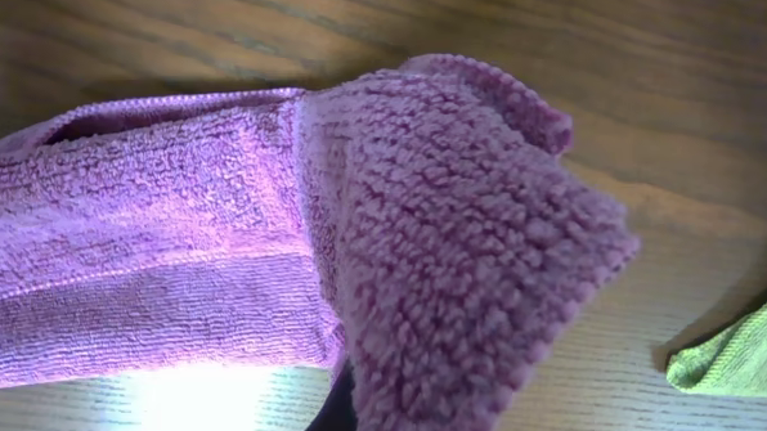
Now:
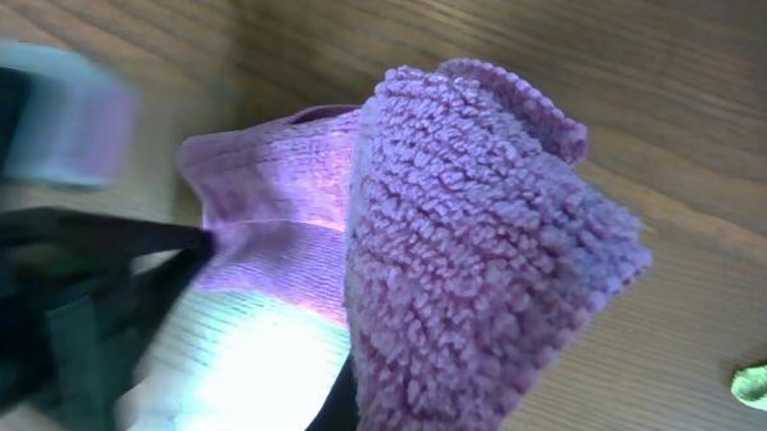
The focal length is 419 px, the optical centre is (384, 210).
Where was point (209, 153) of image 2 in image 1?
out of view
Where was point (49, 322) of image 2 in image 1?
out of view
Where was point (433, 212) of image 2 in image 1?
moved
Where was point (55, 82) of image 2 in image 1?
out of view
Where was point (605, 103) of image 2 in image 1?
[501, 51]
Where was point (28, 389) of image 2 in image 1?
out of view
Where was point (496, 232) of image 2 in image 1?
moved
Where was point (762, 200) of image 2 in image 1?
[695, 157]
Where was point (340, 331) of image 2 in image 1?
[194, 393]
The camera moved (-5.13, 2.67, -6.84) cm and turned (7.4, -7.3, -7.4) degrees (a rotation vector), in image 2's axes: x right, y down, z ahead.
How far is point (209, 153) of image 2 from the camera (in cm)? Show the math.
Same point in image 1: out of view, so can't triangulate
Depth by eye ≈ 25.3 cm
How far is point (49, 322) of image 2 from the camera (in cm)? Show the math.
Same point in image 1: out of view, so can't triangulate
Depth by eye ≈ 13.4 cm
